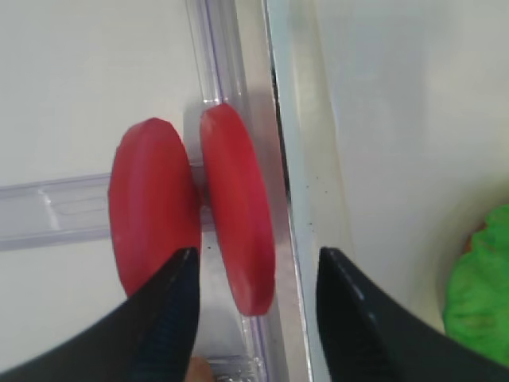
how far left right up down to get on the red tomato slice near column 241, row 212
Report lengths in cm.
left 0.5, then up 1.4
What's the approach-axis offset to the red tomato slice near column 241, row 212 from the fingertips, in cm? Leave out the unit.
0.7
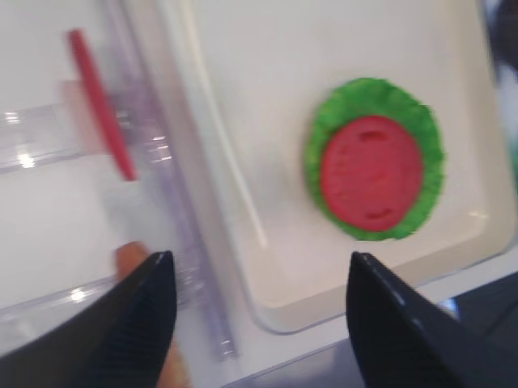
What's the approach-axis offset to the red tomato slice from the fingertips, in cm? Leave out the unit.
17.2
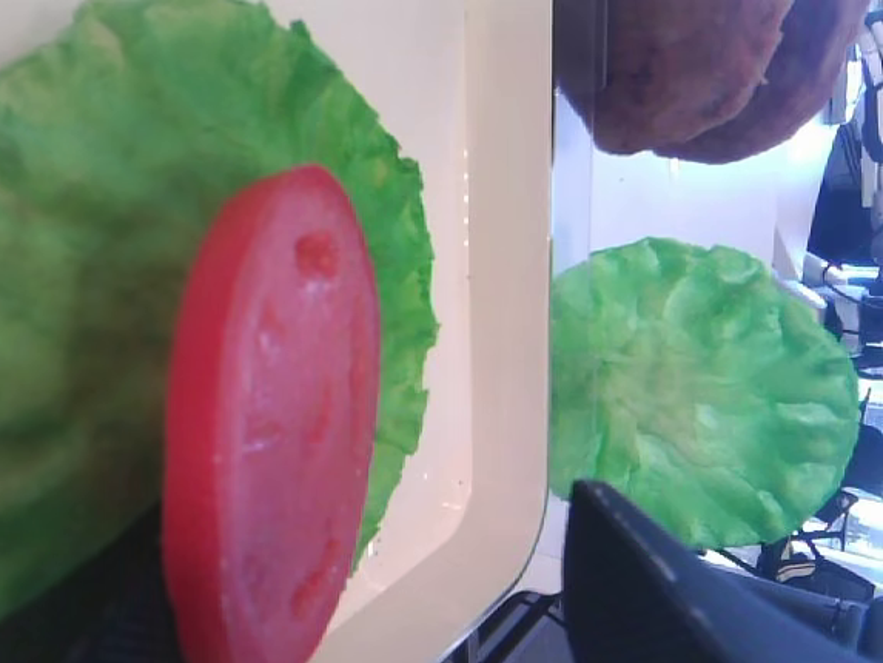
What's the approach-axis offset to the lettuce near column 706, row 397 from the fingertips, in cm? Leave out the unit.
14.0
